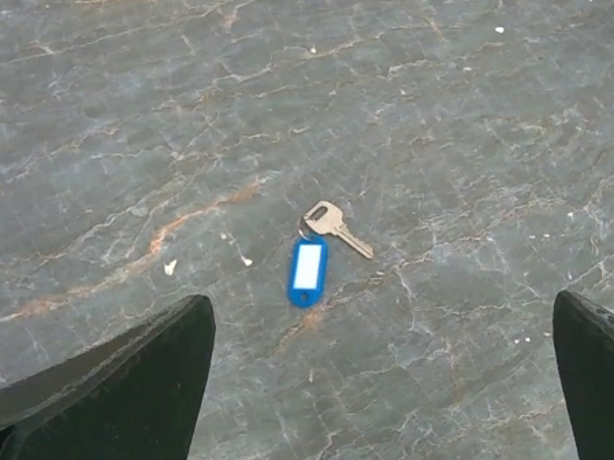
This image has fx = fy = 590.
Q1. Do I correct left or right to get aligned with the blue plastic tag at (308, 263)?
A1. Should be left.

Q2. Does the TCP fall short of the blue plastic tag at (308, 263) after 250 mm along its heading? Return a boolean.
A2. False

Q3. In image terms, is the key at (324, 216) left of the end effector? Return a boolean.
A3. True

